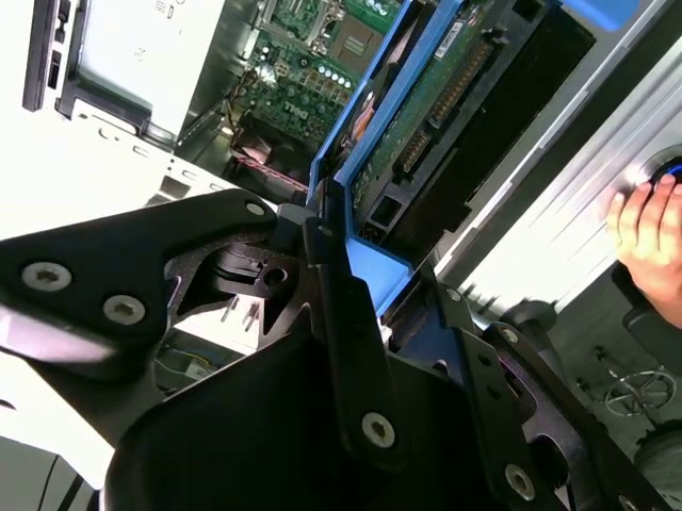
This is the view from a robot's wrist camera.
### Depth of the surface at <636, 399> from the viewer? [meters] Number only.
1.650

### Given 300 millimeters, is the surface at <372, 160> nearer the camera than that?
yes

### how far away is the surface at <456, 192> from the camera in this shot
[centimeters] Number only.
12.9

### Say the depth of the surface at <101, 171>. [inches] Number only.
19.6

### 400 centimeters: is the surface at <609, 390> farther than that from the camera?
no

